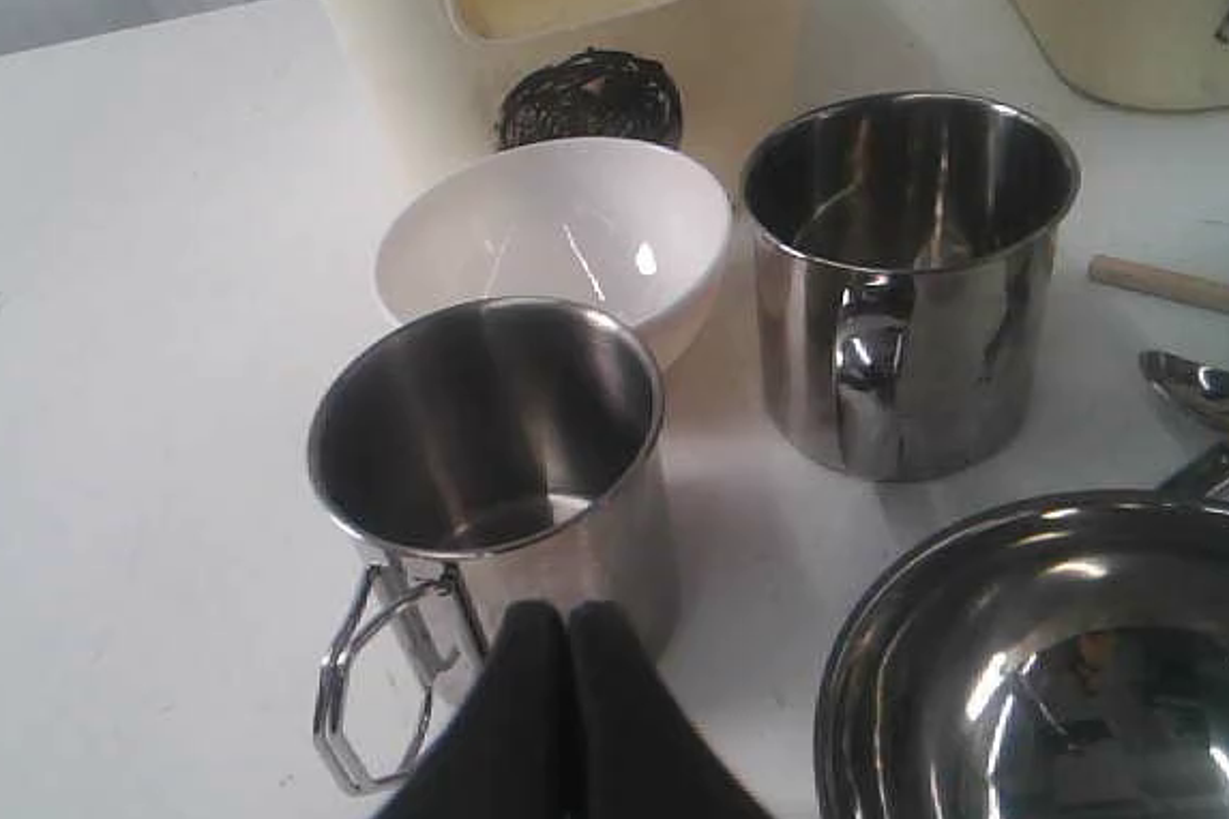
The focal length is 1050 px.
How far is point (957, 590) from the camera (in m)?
0.204
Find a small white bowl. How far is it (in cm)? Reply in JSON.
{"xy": [612, 226], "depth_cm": 36.8}
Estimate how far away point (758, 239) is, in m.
0.273
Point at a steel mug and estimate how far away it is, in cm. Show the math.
Pixel: (908, 211)
Endpoints: (910, 93), (910, 479)
Apparent size = 479 - 93 = 386 px
Real size ≈ 10.9 cm
Depth = focal length · real size / apparent size = 1050 · 10.9 / 386 = 29.7 cm
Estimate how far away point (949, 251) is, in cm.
32.0
